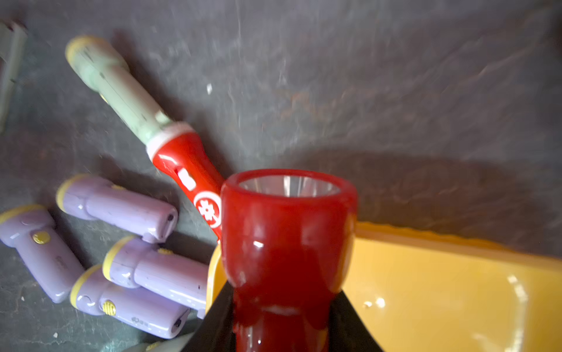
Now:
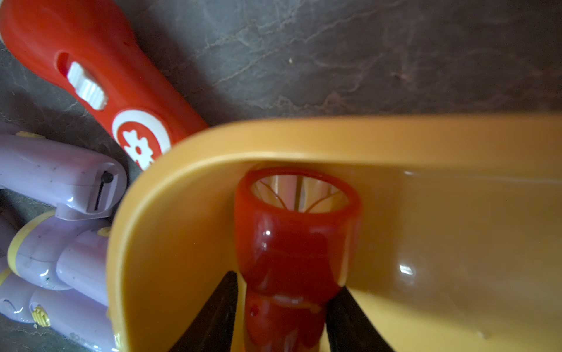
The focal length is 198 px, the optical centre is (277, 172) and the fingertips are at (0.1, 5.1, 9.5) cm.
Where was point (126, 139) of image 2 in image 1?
[201, 204]
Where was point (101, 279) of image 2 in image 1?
[167, 278]
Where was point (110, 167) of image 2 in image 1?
[173, 211]
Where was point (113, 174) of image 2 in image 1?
[173, 216]
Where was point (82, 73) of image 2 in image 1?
[187, 174]
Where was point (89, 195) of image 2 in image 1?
[162, 228]
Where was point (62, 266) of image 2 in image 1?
[139, 271]
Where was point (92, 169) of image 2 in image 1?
[166, 213]
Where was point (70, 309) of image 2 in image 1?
[133, 302]
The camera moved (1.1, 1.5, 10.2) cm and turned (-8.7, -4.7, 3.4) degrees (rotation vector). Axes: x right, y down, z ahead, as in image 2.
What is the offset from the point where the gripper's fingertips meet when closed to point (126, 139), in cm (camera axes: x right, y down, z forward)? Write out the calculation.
In image 1: (201, 204)
Lens distortion: small
Corrected for the turn = (201, 204) rotated by (8.7, 4.7, -3.4) degrees = (221, 177)
Shift in x = 221 − 126 = 95 px
Pixels from centre = 221 − 277 = -56 px
Depth = (focal length × move right − pixels from centre × move ahead) / shift = (198 × 1.1 − (-56) × 10.2) / 95 = (217.8 − (-571.2)) / 95 = 789 / 95 = 8.3 cm
Right of the camera = (x − centre x) × depth / focal length = (126 − 277) × 8.3 / 198 = -6.3 cm
Down from the camera = (y − centre y) × depth / focal length = (139 − 172) × 8.3 / 198 = -1.4 cm
From the fingertips = (right, down, depth) − fingertips = (-6.3, -1.4, 8.3) − (0.1, 5.1, 9.5) = (-6.4, -6.5, -1.2) cm
If I closed now, would that point be between the fingertips? no
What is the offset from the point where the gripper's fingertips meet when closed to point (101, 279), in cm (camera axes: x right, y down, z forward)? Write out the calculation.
In image 1: (167, 278)
Lens distortion: small
Corrected for the turn = (167, 278) rotated by (8.7, 4.7, -3.4) degrees = (199, 244)
Shift in x = 199 − 101 = 98 px
Pixels from centre = 199 − 277 = -78 px
Depth = (focal length × move right − pixels from centre × move ahead) / shift = (198 × 1.1 − (-78) × 10.2) / 98 = (217.8 − (-795.6)) / 98 = 1013.4 / 98 = 10.3 cm
Right of the camera ≈ -9.2 cm
Down from the camera ≈ 5.2 cm
From the fingertips = (right, down, depth) − fingertips = (-9.2, 5.2, 10.3) − (0.1, 5.1, 9.5) = (-9.3, 0.1, 0.8) cm
If I closed now, would that point be between the fingertips? no
